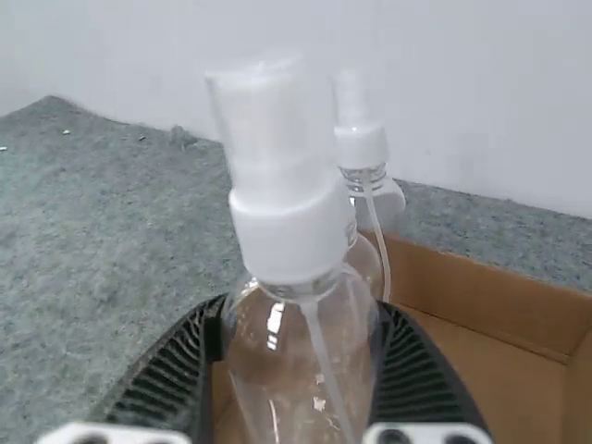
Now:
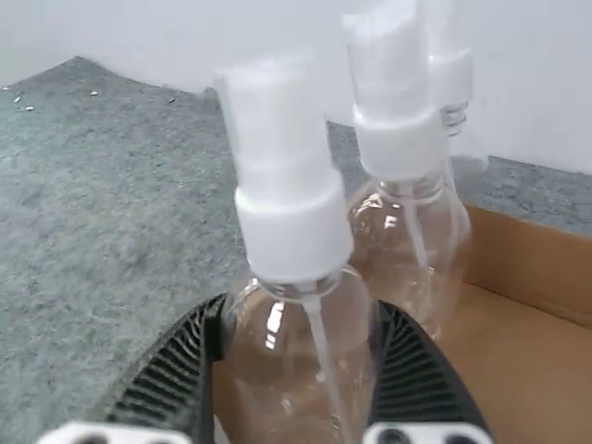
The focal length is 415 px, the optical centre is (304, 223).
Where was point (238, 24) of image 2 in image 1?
[202, 69]
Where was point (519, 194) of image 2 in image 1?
[454, 222]
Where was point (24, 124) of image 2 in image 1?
out of view
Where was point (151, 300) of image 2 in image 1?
[120, 335]
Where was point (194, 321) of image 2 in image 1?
on the gripper
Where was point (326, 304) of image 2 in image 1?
moved
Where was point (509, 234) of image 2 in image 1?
[433, 265]
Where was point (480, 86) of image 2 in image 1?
[420, 126]
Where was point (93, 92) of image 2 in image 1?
[66, 130]
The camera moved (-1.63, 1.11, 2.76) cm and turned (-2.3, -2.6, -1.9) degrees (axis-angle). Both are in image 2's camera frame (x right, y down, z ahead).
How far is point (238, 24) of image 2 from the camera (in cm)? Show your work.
In image 1: (202, 69)
Lens distortion: small
With the camera's turn undone = (202, 69) rotated by (2.3, 2.6, 1.9) degrees = (226, 48)
Disparity in y = 48 - 24 = 24 px
Pixels from centre = 48 - 223 = -175 px
Depth = (focal length × move down - pixels from centre × move ahead) / disparity = (415 × 1.11 - (-175) × 2.76) / 24 = (460.65 - (-483)) / 24 = 943.65 / 24 = 39.3 cm
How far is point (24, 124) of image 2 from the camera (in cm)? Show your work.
In image 1: out of view, so can't triangulate
Depth by eye ≈ 42.7 cm
